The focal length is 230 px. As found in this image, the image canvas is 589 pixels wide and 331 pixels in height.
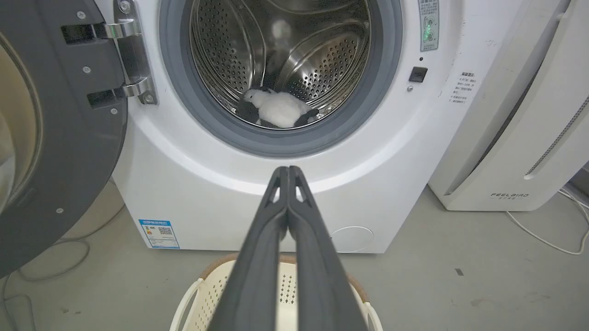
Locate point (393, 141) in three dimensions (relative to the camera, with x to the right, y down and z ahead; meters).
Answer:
(0.181, -0.033, 0.402)

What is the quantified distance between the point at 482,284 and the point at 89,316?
3.097ft

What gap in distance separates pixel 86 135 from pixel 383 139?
17.59 inches

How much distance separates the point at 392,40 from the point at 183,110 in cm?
33.4

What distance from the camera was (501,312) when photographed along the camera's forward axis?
0.512 m

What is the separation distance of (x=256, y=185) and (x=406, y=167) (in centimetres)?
29.0

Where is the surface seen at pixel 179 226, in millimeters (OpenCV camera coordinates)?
(-254, 150, 503)

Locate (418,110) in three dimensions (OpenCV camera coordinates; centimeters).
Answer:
(21.1, -8.3, 37.1)

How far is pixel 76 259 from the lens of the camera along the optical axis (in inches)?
21.40

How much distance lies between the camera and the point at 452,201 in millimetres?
749

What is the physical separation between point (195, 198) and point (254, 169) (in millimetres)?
135

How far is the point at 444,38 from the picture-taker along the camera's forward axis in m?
0.307

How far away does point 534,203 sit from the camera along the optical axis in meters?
0.756

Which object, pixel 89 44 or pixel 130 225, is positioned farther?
pixel 130 225

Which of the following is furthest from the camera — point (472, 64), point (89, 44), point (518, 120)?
point (518, 120)

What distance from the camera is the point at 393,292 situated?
544mm

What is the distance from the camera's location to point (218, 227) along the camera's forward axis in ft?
1.667

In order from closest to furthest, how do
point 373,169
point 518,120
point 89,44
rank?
point 89,44, point 373,169, point 518,120

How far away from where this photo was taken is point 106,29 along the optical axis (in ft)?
0.848

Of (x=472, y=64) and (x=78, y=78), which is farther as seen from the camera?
(x=472, y=64)

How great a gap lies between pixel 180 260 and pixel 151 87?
43.8 cm

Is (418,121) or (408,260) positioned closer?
(418,121)

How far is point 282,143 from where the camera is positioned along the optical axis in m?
0.418
